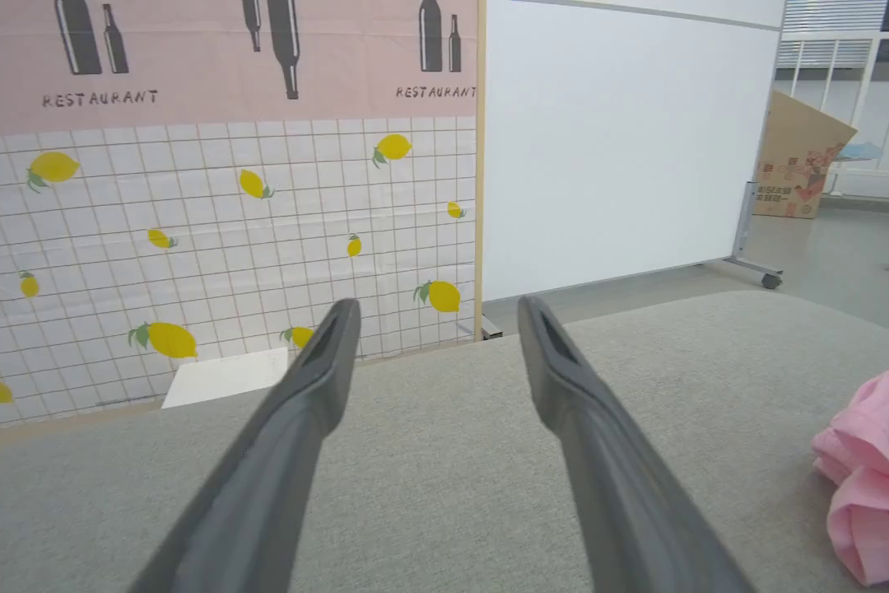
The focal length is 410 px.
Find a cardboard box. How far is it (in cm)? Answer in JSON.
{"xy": [807, 137], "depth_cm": 191.8}
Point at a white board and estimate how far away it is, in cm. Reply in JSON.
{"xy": [628, 95], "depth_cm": 107.1}
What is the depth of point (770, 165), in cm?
200.7
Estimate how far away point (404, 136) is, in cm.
76.9
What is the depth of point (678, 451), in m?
0.282
